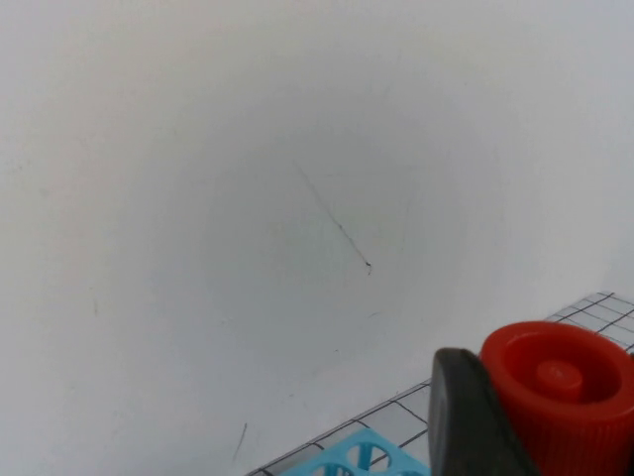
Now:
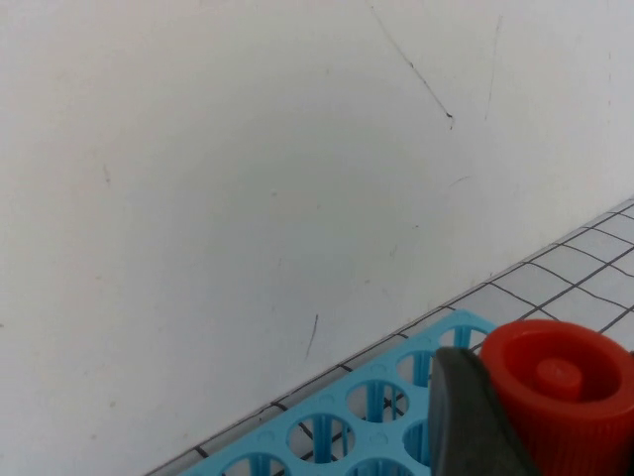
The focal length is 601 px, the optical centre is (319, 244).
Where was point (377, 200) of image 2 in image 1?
[306, 329]
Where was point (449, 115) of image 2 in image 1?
[368, 264]
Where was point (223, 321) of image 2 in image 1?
[167, 427]
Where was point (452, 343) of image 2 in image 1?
[357, 459]
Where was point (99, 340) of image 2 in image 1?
[65, 440]
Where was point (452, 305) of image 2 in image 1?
[361, 420]
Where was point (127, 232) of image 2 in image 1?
[103, 352]
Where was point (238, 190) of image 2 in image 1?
[194, 320]
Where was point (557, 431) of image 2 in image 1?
on the gripper
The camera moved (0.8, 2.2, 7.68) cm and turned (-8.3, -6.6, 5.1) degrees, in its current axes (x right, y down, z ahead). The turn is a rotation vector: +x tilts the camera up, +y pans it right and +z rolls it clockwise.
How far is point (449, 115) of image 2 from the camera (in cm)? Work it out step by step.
Same point in image 1: (368, 264)
Lens distortion: small
Corrected for the turn = (368, 264) rotated by (8.3, 6.6, -5.1) degrees = (437, 169)
Shift in y = 169 - 115 = 54 px
Pixels from centre = 169 - 244 = -75 px
Depth = (focal length * move down - pixels from centre * move ahead) / shift = (601 * 2.2 - (-75) * 7.68) / 54 = (1322.2 - (-576)) / 54 = 1898.2 / 54 = 35.2 cm
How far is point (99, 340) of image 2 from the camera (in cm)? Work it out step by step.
Same point in image 1: (65, 440)
Lens distortion: small
Corrected for the turn = (65, 440) rotated by (8.3, 6.6, -5.1) degrees = (164, 359)
Shift in x = 164 - 99 = 65 px
Pixels from centre = 164 - 319 = -155 px
Depth = (focal length * move right - pixels from centre * move ahead) / shift = (601 * 0.8 - (-155) * 7.68) / 65 = (480.8 - (-1190.4)) / 65 = 1671.2 / 65 = 25.7 cm
